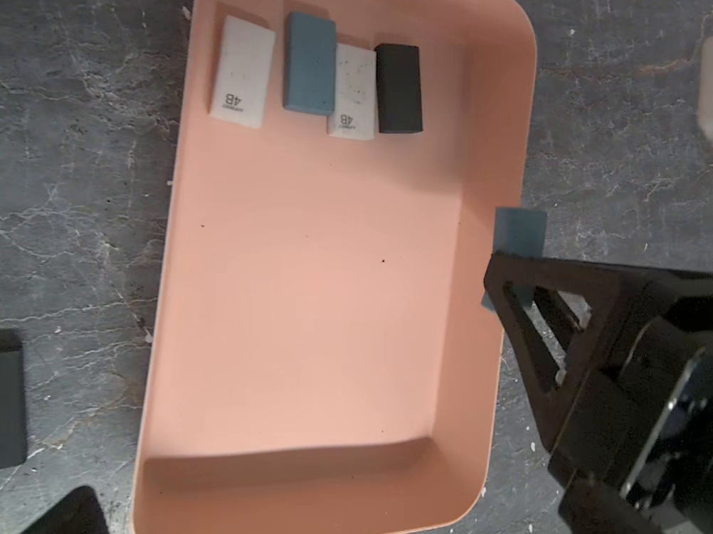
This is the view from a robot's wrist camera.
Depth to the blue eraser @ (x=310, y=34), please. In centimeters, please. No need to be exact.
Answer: 24 centimetres
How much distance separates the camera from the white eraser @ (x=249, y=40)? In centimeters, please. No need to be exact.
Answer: 22 centimetres
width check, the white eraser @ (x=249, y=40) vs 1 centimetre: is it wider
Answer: Yes
